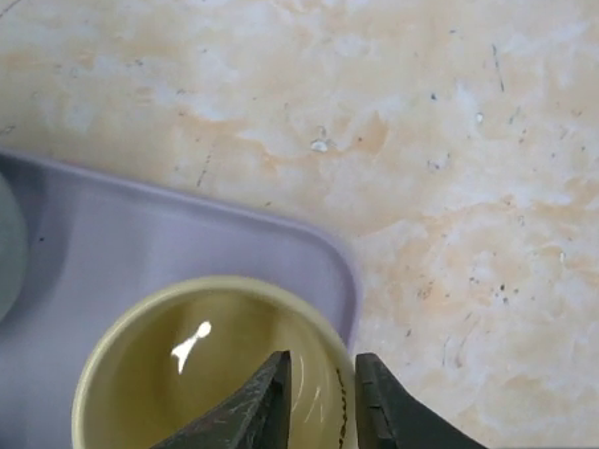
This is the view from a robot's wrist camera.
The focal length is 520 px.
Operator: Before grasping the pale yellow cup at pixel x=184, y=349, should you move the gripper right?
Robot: no
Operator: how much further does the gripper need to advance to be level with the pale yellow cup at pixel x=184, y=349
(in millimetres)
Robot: 27 millimetres
